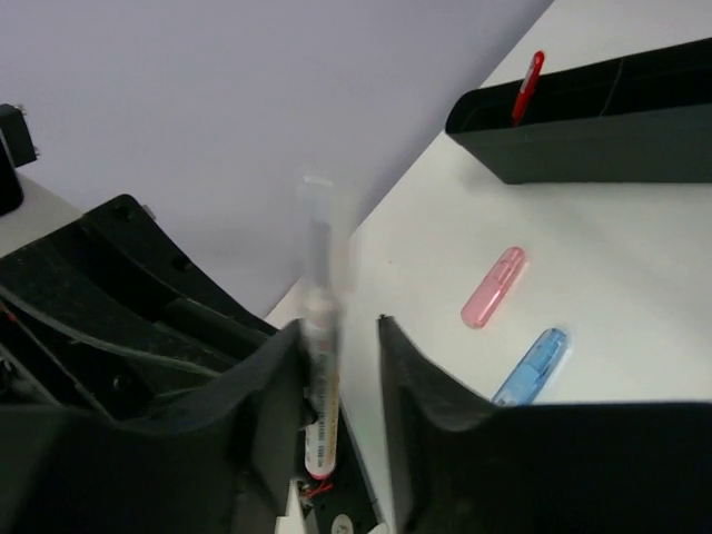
[request] How far is the black box @ [601, 146] from where the picture was taken? Measure in m.
[reply] 0.323 m
[request] How far is the worktop @ [623, 279] from where the picture was taken? Measure in m.
[reply] 0.337 m
[request] How far is the point at [236, 288] from where the picture was taken? Measure in m.
[reply] 0.678 m
[request] How far is the point at [125, 317] from where the picture was taken? Measure in m.
[reply] 0.155 m
[request] How far is the point at [590, 344] from where the picture was taken? Measure in m.
[reply] 0.336 m
[request] How far is the point at [345, 503] from where the picture was taken? Measure in m.
[reply] 0.435 m
[request] Give me the direct distance from the worktop @ [623, 279] to the black box @ [601, 146]. Measure in m.
[reply] 0.103 m
[request] Looking at this photo, is the point at [292, 417] or the point at [454, 68] farther from where the picture was taken?
[reply] the point at [454, 68]
